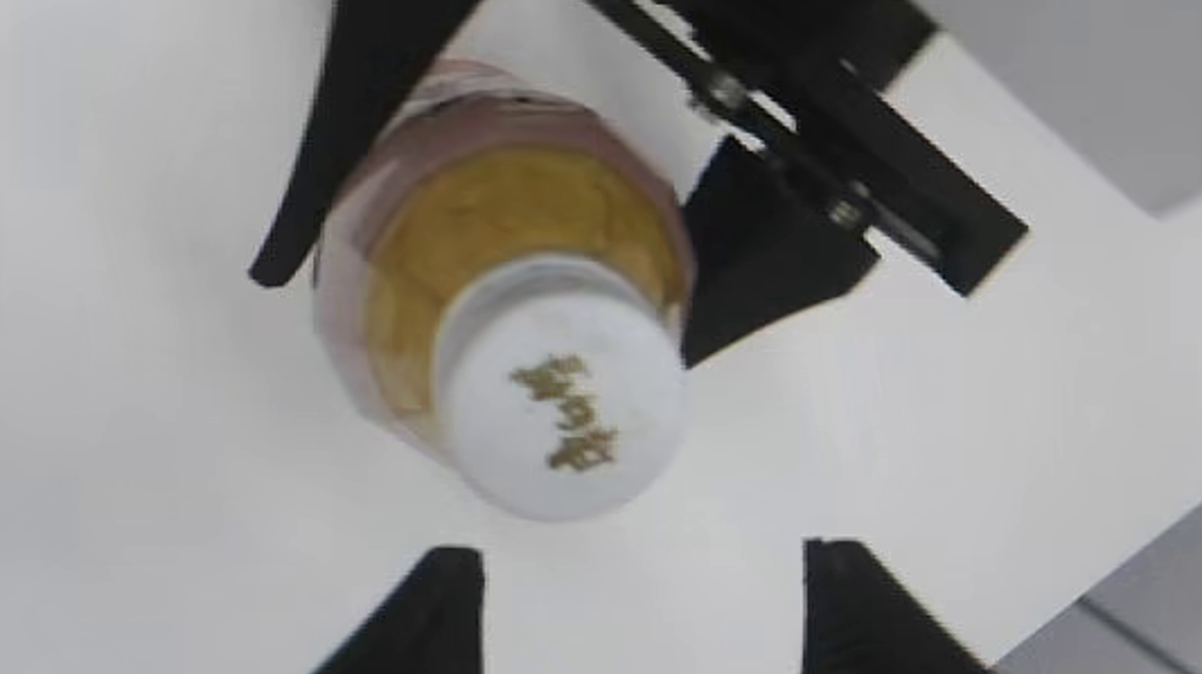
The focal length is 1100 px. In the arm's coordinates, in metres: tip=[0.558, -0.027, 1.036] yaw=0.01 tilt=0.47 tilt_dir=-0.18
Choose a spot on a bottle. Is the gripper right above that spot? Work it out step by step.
Bottle: at (422, 242)
Going straight down, the gripper lands at: (526, 475)
Gap right in the image ≈ 0.004 m
Gap up in the image ≈ 0.014 m
Image right, in the arm's axes = (cos(yaw), sin(yaw)) = (cos(0.01), sin(0.01)) = (1.000, 0.010)
Image up, in the arm's axes = (-sin(yaw), cos(yaw)) = (-0.010, 1.000)
Move = gap right × image right + gap up × image up = 0.004 × (1.000, 0.010) + 0.014 × (-0.010, 1.000) = (0.004, 0.014) m
Target = tip + move = (0.558, -0.027) + (0.004, 0.014) = (0.562, -0.013) m
Length of the move = √(0.004² + 0.014²) = 0.015 m
Lined up (within 0.02 m)? 0.015 < 0.02, so yes
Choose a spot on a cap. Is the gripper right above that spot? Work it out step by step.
Cap: at (560, 409)
Going straight down, the gripper lands at: (526, 475)
Gap right in the image ≈ 0.005 m
Gap up in the image ≈ 0.009 m
Image right, in the arm's axes = (cos(yaw), sin(yaw)) = (cos(0.01), sin(0.01)) = (1.000, 0.010)
Image up, in the arm's axes = (-sin(yaw), cos(yaw)) = (-0.010, 1.000)
Move = gap right × image right + gap up × image up = 0.005 × (1.000, 0.010) + 0.009 × (-0.010, 1.000) = (0.005, 0.009) m
Target = tip + move = (0.558, -0.027) + (0.005, 0.009) = (0.563, -0.018) m
Length of the move = √(0.005² + 0.009²) = 0.010 m
Lined up (within 0.02 m)? 0.010 < 0.02, so yes
